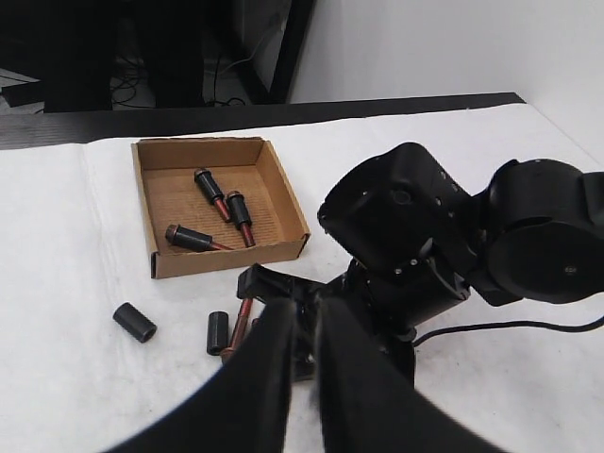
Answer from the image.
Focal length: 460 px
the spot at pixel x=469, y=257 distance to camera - 270 mm
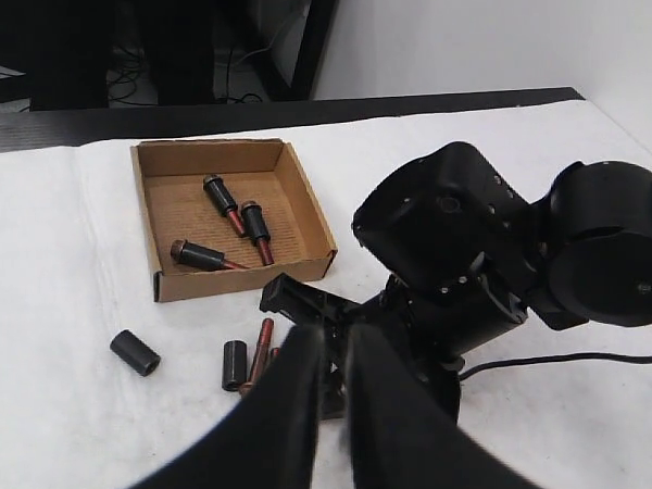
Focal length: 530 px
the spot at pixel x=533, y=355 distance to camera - 494 mm
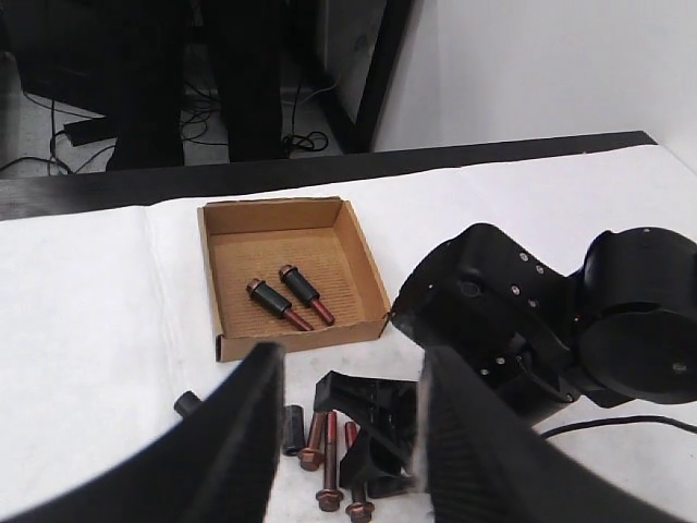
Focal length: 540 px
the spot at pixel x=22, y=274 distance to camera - 474 mm
